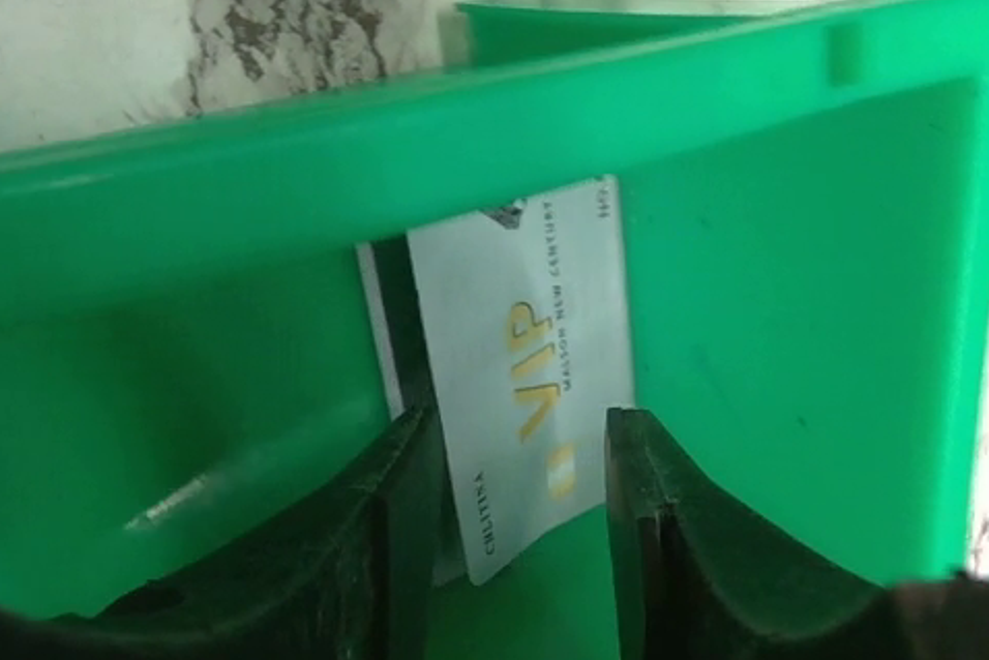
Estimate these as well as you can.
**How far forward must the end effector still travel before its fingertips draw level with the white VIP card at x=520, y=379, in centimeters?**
~2 cm

